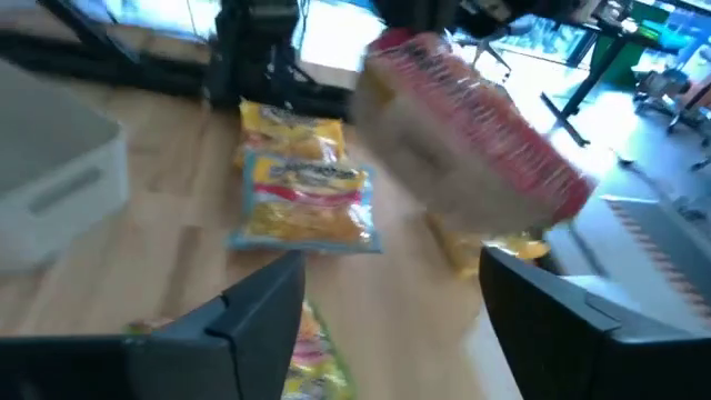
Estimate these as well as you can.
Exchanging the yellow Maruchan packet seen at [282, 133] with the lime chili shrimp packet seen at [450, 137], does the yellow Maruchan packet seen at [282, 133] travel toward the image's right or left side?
right

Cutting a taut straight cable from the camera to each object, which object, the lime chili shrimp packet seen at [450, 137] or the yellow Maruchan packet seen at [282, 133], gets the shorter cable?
the lime chili shrimp packet

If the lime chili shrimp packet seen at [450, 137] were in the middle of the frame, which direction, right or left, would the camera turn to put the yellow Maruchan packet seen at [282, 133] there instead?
left

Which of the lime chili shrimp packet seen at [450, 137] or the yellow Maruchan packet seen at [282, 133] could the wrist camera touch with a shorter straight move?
the lime chili shrimp packet

